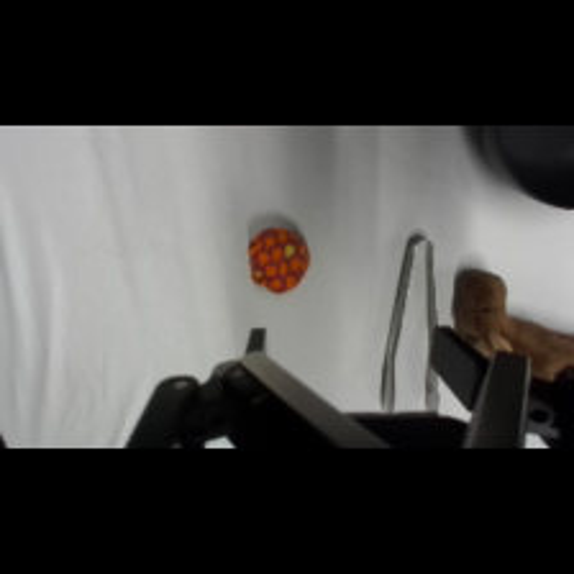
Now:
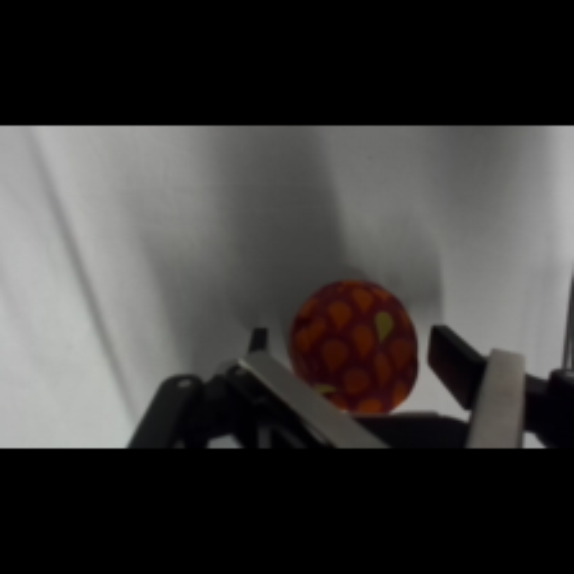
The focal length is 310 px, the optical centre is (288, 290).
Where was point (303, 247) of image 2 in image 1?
[264, 207]
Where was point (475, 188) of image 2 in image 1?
[356, 190]
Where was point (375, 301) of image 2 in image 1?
[287, 238]
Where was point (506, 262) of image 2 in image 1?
[368, 232]
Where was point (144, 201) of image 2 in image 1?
[188, 171]
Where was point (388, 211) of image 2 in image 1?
[309, 195]
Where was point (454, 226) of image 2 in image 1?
[343, 209]
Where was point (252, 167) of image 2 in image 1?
[243, 163]
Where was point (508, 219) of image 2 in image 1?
[372, 209]
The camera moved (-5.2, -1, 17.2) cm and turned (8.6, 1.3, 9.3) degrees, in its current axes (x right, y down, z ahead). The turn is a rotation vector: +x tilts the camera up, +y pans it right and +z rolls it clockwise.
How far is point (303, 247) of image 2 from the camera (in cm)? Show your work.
In image 1: (264, 207)
Lens distortion: small
With the camera's turn undone = (264, 207) rotated by (-8.6, -1.3, -9.3) degrees = (249, 260)
Parallax in x = 249 − 303 = -54 px
Pixels from centre = 249 − 288 = -39 px
Depth = (focal length × move right − pixels from centre × move ahead) / parallax = (310 × (-5.2) − (-39) × 17.2) / (-54) = (-1612 − (-670.8)) / (-54) = -941.2 / (-54) = 17.4 cm
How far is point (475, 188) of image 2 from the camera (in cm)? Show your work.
In image 1: (356, 190)
Lens distortion: small
With the camera's turn undone = (356, 190) rotated by (-8.6, -1.3, -9.3) degrees = (334, 231)
Parallax in x = 334 − 475 = -141 px
Pixels from centre = 334 − 288 = 46 px
Depth = (focal length × move right − pixels from centre × move ahead) / parallax = (310 × (-5.2) − 46 × 17.2) / (-141) = (-1612 − 791.2) / (-141) = -2403.2 / (-141) = 17.0 cm
